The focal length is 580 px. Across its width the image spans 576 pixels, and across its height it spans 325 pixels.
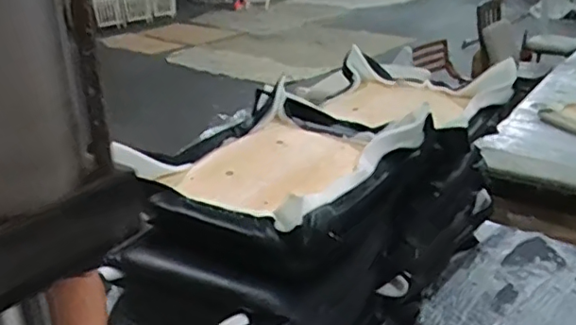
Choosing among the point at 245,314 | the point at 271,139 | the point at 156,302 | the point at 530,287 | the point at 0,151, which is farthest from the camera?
the point at 530,287

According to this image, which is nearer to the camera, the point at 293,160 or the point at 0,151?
the point at 0,151

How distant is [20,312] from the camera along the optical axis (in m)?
0.229

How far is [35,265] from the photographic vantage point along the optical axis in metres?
0.190

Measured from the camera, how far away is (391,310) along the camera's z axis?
141.1cm

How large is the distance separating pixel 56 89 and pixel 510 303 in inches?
58.01

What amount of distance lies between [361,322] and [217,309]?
44.6cm

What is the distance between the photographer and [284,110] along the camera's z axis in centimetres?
138.7

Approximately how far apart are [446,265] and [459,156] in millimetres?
375

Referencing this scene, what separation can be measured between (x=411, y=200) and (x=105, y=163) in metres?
1.156

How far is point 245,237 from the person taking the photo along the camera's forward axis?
1.008m

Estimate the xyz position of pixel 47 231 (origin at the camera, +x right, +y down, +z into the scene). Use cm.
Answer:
(-7.9, 2.3, 19.0)

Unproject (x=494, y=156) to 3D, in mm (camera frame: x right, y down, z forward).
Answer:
(887, -26, 2488)

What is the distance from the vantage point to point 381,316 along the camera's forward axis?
1397 mm

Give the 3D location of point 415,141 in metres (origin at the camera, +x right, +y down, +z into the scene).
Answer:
(0.257, -0.043, 1.169)

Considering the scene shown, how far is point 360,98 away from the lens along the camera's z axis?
1709 mm

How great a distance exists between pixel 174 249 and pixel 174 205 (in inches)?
3.55

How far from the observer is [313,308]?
43.68 inches

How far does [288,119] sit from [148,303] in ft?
1.725

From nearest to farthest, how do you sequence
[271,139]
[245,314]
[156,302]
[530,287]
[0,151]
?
[0,151] → [245,314] → [156,302] → [271,139] → [530,287]

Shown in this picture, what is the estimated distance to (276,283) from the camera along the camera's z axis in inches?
40.61

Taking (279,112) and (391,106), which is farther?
(391,106)

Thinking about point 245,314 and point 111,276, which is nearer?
point 245,314
